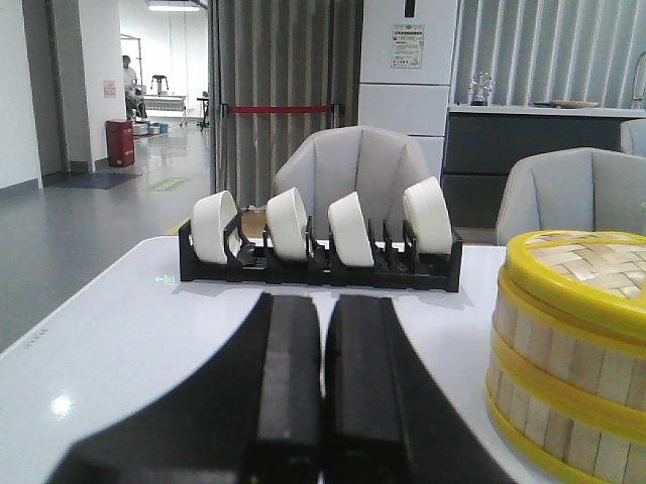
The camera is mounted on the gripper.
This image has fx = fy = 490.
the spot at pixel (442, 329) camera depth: 23.6 inches.
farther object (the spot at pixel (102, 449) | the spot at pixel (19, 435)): The spot at pixel (19, 435).
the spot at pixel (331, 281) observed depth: 28.1 inches.
